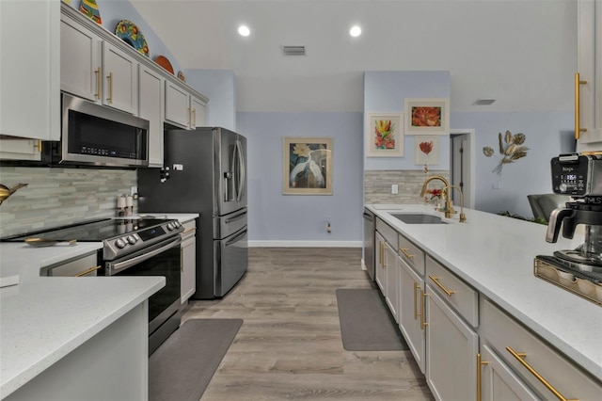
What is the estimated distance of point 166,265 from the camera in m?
2.28

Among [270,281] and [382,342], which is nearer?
[382,342]

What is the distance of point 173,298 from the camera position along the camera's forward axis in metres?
2.40

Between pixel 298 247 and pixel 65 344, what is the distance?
4.93 meters

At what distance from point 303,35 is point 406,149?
198 centimetres

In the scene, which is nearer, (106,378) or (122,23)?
(106,378)

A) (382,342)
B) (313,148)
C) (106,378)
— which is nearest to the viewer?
(106,378)

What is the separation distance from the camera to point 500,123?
212 inches

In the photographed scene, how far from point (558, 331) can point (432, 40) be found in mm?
3932

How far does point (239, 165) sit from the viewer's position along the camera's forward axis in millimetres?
3480

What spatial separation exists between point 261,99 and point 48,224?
3.66m

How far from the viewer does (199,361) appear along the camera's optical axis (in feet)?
6.66

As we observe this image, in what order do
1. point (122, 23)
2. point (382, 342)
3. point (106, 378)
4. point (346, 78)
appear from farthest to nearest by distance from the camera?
point (346, 78), point (122, 23), point (382, 342), point (106, 378)

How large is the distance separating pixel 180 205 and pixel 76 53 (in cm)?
147

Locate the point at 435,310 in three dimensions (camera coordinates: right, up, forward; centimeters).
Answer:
(65, -52, 145)

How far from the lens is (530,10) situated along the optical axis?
344cm

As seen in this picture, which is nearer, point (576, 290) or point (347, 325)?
point (576, 290)

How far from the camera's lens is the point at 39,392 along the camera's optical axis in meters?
0.61

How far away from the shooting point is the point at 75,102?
1.87 metres

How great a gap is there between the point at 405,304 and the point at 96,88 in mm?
2640

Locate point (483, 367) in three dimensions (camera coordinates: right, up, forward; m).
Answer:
(0.60, -0.55, 1.00)

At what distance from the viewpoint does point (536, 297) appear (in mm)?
832

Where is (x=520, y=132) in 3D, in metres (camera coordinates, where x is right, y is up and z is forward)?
(3.91, 1.21, 5.39)
